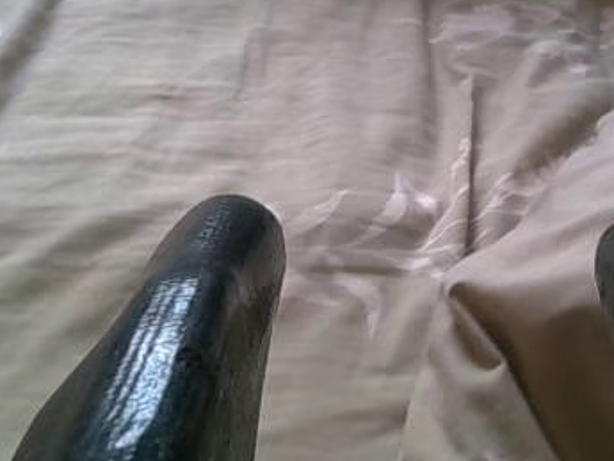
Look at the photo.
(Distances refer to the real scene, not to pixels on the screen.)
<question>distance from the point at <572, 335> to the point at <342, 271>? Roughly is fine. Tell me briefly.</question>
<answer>It's about 143 millimetres.</answer>
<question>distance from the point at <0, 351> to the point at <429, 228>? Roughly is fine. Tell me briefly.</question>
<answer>It's about 221 millimetres.</answer>
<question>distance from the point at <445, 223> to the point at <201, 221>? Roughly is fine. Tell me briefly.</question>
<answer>It's about 318 millimetres.</answer>
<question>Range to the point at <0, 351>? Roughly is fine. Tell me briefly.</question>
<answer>The camera is 352 millimetres from the point at <0, 351>.</answer>
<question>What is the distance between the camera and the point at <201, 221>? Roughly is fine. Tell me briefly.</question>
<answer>Close to 92 millimetres.</answer>
